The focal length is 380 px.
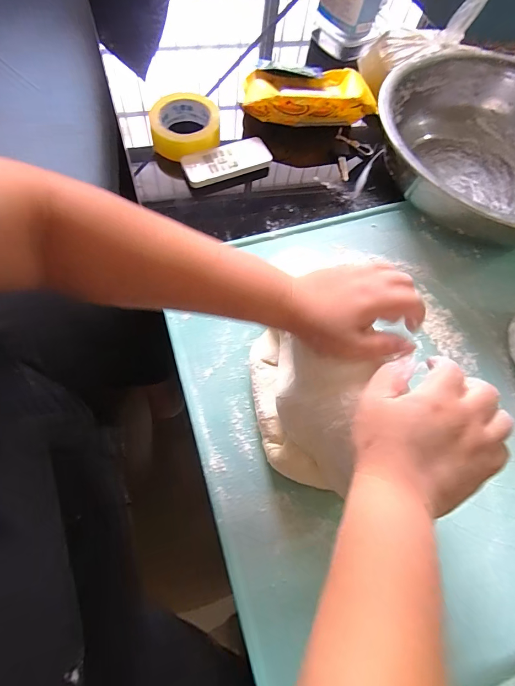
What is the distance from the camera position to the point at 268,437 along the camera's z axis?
0.400 meters

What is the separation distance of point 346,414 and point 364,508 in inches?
2.91

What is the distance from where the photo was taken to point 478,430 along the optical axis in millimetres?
284

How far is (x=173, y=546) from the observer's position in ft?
2.763

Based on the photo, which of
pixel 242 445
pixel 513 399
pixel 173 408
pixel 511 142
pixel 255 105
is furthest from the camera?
pixel 173 408

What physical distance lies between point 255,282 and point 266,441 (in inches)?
6.87

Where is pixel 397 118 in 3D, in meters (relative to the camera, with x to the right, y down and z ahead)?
(0.223, -0.363, 0.559)

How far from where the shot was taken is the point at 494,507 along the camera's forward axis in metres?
0.425

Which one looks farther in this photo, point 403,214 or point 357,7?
point 357,7

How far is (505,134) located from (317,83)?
324 millimetres

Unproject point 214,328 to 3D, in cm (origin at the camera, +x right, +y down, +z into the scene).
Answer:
(-5.3, -2.2, 44.9)

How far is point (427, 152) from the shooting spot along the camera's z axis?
58.0cm

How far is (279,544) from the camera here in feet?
1.287

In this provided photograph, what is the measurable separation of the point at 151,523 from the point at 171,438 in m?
0.165

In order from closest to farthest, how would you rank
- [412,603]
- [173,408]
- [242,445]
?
[412,603] < [242,445] < [173,408]

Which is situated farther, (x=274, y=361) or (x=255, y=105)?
(x=255, y=105)

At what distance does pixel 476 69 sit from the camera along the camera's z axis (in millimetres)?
535

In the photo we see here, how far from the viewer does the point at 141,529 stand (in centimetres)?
84.1

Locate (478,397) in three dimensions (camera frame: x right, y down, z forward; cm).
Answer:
(15.8, 3.5, 29.4)

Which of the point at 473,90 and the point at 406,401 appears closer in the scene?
the point at 406,401

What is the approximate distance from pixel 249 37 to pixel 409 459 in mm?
2801

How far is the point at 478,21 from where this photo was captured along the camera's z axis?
3.444ft

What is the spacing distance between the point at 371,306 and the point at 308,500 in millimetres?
210
